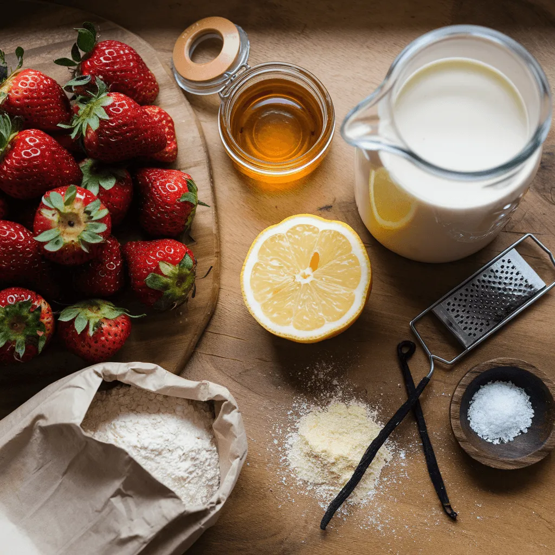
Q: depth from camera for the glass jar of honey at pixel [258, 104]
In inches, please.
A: The glass jar of honey at pixel [258, 104] sits about 17.8 inches away.
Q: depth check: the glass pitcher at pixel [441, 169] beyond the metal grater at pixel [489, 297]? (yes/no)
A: No.
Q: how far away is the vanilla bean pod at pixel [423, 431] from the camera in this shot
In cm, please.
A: Looks like 43.1 centimeters.
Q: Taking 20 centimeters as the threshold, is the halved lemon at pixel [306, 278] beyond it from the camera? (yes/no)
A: Yes.
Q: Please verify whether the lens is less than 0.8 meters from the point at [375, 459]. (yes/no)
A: Yes.
